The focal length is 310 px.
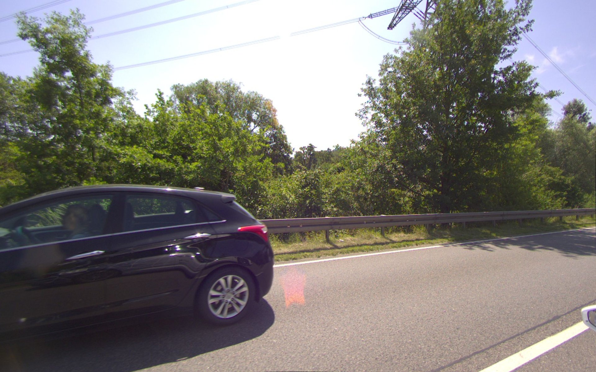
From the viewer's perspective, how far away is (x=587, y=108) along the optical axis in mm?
40358

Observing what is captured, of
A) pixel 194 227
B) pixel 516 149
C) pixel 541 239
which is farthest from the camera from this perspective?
pixel 516 149

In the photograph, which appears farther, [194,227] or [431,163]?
[431,163]

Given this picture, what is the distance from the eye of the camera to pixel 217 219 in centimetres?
346

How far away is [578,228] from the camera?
12203 mm

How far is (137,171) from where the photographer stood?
32.6 feet

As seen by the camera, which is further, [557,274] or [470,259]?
[470,259]

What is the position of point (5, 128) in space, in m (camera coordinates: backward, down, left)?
(-15.81, -2.96, 15.27)

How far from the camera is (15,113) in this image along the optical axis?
15.6 m

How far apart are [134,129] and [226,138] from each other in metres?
3.42

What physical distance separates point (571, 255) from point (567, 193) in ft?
62.2

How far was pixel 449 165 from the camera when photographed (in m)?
12.4

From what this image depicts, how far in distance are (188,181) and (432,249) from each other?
802 cm

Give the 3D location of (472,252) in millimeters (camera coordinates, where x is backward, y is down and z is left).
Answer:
(-7335, 1478, -4137)

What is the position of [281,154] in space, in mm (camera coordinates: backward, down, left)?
(-32956, -3541, 1996)

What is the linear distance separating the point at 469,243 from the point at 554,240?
313cm

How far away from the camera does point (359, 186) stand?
15.5m

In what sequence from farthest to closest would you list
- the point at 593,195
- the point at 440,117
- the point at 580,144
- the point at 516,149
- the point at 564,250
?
1. the point at 580,144
2. the point at 593,195
3. the point at 516,149
4. the point at 440,117
5. the point at 564,250

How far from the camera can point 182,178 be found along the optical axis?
30.4 feet

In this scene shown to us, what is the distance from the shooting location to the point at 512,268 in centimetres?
581

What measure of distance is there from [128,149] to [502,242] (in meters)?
11.8

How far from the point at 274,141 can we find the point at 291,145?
95.7 inches

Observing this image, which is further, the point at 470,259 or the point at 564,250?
the point at 564,250
